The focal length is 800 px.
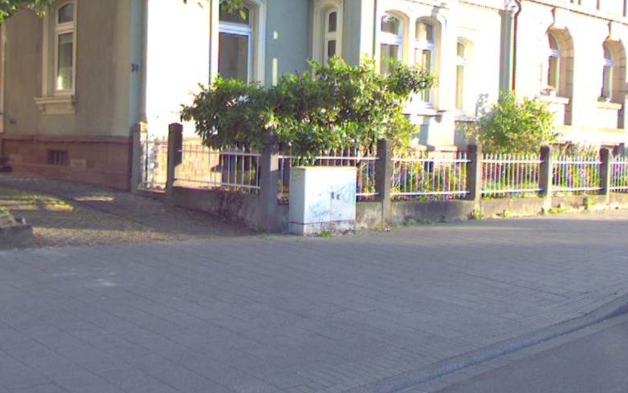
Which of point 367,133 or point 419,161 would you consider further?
point 419,161

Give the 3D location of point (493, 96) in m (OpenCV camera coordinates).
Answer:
(4.74, -2.60, 22.39)

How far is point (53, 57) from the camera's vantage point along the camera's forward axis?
16.2 metres

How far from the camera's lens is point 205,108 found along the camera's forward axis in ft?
41.0

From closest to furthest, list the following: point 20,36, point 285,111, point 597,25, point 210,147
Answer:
point 285,111
point 210,147
point 20,36
point 597,25

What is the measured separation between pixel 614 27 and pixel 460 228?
54.3 ft

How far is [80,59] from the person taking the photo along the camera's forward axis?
597 inches

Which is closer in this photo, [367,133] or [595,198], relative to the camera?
[367,133]

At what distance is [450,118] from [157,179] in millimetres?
7761

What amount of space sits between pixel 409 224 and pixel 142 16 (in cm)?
581

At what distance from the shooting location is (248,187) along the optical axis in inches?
485

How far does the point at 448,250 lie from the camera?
35.8 feet

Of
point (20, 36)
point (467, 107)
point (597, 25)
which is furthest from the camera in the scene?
point (597, 25)

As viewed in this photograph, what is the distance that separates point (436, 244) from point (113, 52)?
6854mm

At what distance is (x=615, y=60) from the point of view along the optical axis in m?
28.2

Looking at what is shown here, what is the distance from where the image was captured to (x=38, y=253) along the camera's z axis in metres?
8.47

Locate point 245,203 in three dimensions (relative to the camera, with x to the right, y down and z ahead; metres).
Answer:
(-1.03, 0.09, 11.83)

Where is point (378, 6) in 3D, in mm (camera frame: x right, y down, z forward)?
(1299, -3771, 16696)

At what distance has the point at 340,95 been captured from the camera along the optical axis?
40.0 feet

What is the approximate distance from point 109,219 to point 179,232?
118 cm

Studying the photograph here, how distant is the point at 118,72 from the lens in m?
14.1

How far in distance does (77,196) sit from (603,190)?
12098 mm
